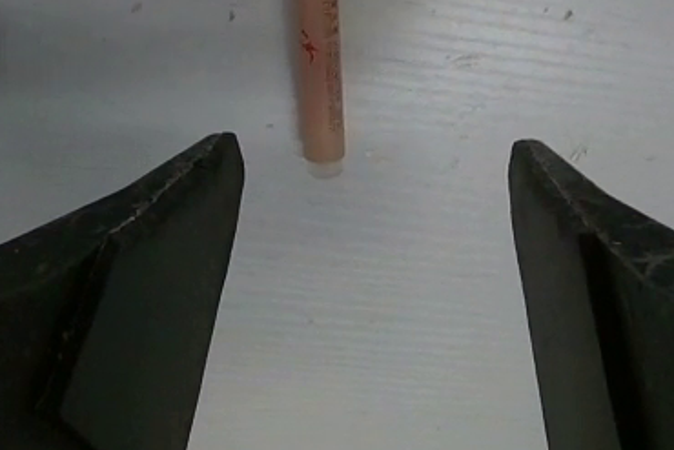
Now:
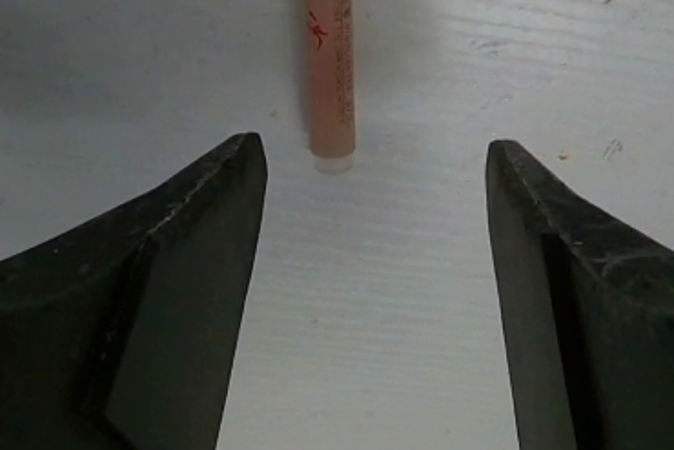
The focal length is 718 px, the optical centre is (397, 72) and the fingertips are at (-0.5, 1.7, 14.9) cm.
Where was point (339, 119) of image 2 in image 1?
[329, 127]
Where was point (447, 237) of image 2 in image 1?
[431, 239]
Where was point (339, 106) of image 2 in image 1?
[329, 115]
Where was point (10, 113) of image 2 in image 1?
[33, 128]
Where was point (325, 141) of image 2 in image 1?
[317, 148]
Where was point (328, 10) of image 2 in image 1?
[319, 28]
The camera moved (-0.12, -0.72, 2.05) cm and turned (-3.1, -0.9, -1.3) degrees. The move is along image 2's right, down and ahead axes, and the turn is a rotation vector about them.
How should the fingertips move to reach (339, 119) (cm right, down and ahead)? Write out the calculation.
Match in image 1: (329, 127)
Lens distortion: small
With the camera's turn undone = (329, 127) rotated by (3.1, 0.9, 1.3) degrees = (340, 87)
Disparity in y = 87 - 119 = -32 px
Pixels from centre = 87 - 72 = 15 px
Depth = (focal length * move down - pixels from centre * move ahead) / disparity = (718 * (-0.72) - 15 * 2.05) / (-32) = (-516.96 - 30.75) / (-32) = -547.71 / (-32) = 17.1 cm
Right of the camera = (x - centre x) * depth / focal length = (339 - 397) * 17.1 / 718 = -1.4 cm
Down from the camera = (y - centre y) * depth / focal length = (119 - 72) * 17.1 / 718 = 1.1 cm
Offset = (right, down, depth) - fingertips = (-1.4, 1.1, 17.1) - (-0.5, 1.7, 14.9) = (-0.9, -0.6, 2.2) cm
Between the fingers? no
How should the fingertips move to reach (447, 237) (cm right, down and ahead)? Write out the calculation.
Match in image 1: (431, 239)
Lens distortion: small
With the camera's turn undone = (431, 239) rotated by (3.1, 0.9, 1.3) degrees = (439, 199)
Disparity in y = 199 - 237 = -38 px
Pixels from centre = 199 - 72 = 127 px
Depth = (focal length * move down - pixels from centre * move ahead) / disparity = (718 * (-0.72) - 127 * 2.05) / (-38) = (-516.96 - 260.35) / (-38) = -777.31 / (-38) = 20.5 cm
Right of the camera = (x - centre x) * depth / focal length = (447 - 397) * 20.5 / 718 = 1.4 cm
Down from the camera = (y - centre y) * depth / focal length = (237 - 72) * 20.5 / 718 = 4.7 cm
Offset = (right, down, depth) - fingertips = (1.4, 4.7, 20.5) - (-0.5, 1.7, 14.9) = (1.9, 3.0, 5.6) cm
Between the fingers? no
